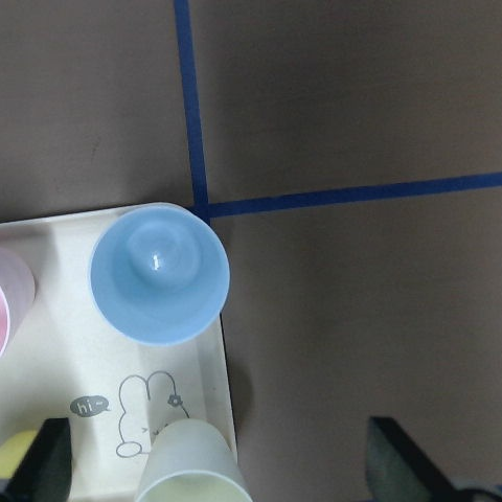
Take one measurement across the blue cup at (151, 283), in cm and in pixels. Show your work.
Physical size ≈ 7.7 cm
Edge pixels: (112, 323), (208, 227)
Size in pixels = √((208 − 112)² + (323 − 227)²) = 136 px
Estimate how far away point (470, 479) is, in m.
0.373
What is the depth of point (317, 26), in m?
0.325
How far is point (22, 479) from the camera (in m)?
0.111
